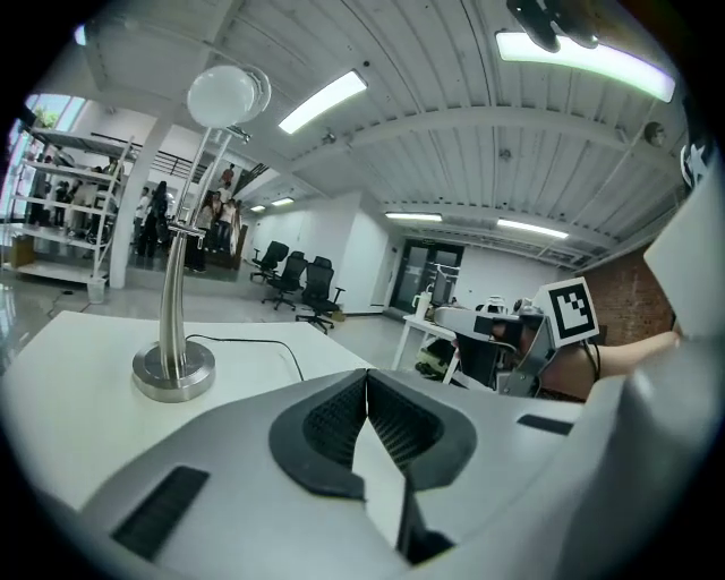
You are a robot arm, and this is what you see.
Okay, the spot at (349,169) versus the spot at (377,232): which one's closer to the camera? Answer: spot at (349,169)
I'd like the distance from the camera to the spot at (433,207). Give it in m. A rough figure will do. Answer: 3.2
What's nearer the camera in this picture, the spot at (235,263) or the spot at (280,138)? Answer: spot at (280,138)
How far is the spot at (339,193) from where the picture was taken? Give it in m. A rough figure will do. Answer: 3.7
Estimate the camera's range to the spot at (245,287). Give it in m. A rough figure will do. Answer: 3.3
Checking: how far is the spot at (235,263) from the spot at (377,232)? Give it in m. A rough figure will do. Answer: 4.1
Roughly how far is the spot at (349,169) from the spot at (280,138) in the actual scene? Give it in m. A rough figure will do. Answer: 1.3
